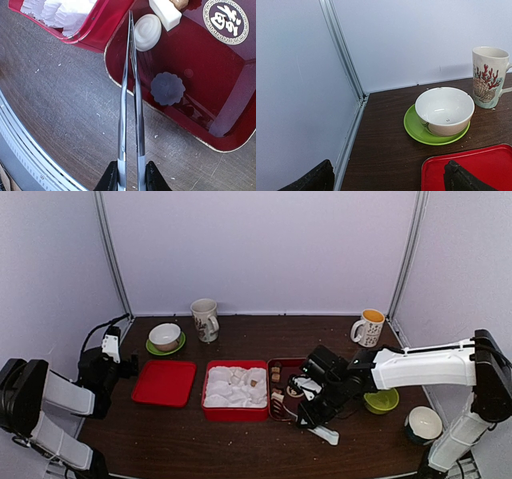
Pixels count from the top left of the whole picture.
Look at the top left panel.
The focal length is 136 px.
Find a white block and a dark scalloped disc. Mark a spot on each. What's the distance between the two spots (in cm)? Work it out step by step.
White block: pixel (165, 13), depth ≈ 10.0 cm
Dark scalloped disc: pixel (167, 89), depth ≈ 10.9 cm
Gap across the image ≈ 6.6 cm
Depth gap = 10.9 − 10.0 = 0.9 cm
Distance = √(gap across the image² + depth gap²) = √(6.6² + 0.9²) = 6.7 cm
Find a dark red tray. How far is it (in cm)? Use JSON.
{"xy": [208, 111], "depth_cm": 11.9}
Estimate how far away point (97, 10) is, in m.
0.083
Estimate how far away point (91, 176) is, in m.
0.171
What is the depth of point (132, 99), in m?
0.140
